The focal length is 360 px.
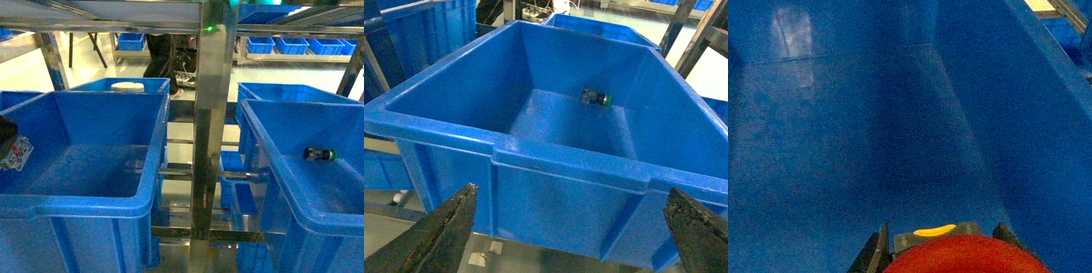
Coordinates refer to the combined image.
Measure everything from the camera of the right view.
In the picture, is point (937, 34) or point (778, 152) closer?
point (778, 152)

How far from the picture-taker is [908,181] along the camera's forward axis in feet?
1.337

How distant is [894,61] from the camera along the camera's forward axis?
0.548 m

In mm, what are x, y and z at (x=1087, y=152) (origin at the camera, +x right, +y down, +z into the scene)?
(120, 11, 244)

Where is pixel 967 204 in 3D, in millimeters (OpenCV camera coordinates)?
(62, 74, 388)

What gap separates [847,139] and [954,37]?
19.4 centimetres

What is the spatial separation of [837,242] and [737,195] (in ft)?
0.424

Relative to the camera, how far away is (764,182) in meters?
0.402

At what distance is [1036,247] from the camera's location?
329mm

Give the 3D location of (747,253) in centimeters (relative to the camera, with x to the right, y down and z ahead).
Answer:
(-15.9, 11.5, 34.3)

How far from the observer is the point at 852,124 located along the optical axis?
465 millimetres

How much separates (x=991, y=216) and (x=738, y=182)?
0.283 m

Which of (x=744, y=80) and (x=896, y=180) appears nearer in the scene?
(x=896, y=180)

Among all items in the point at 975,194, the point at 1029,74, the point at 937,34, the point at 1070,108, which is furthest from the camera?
the point at 937,34

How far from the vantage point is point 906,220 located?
1.223 ft

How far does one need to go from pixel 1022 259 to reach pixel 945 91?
44.5 cm

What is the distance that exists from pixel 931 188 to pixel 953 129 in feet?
0.317

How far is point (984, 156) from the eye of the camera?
42.3 centimetres

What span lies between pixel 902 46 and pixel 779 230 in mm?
336

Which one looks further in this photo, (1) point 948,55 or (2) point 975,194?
(1) point 948,55

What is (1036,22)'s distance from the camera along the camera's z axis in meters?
0.314

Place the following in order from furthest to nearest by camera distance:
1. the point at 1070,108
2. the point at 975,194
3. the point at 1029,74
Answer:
the point at 975,194
the point at 1029,74
the point at 1070,108

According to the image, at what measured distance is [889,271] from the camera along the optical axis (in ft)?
0.234
